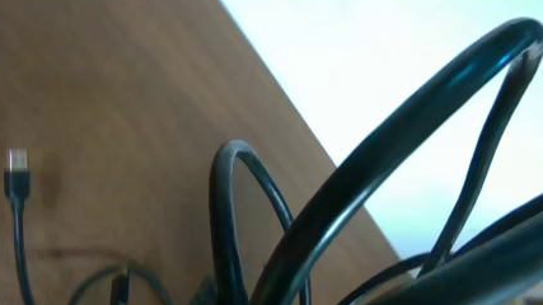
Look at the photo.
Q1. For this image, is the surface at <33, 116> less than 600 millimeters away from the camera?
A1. yes

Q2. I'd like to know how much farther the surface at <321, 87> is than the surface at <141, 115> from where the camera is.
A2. 189 millimeters behind.

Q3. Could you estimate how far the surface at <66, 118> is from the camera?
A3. The depth is 326 millimeters.

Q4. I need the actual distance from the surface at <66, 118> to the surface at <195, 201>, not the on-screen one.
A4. About 155 millimeters.

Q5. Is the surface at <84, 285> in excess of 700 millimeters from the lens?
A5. no

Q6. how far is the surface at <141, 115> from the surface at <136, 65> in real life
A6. That's roughly 49 millimeters.

